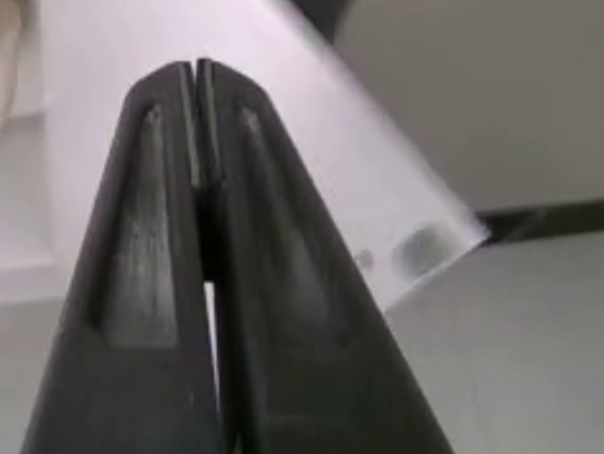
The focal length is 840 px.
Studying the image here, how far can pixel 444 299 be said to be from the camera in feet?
4.037

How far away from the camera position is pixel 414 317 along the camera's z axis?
1.211m

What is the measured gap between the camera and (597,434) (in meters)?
1.226

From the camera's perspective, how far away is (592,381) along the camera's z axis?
124.8 centimetres
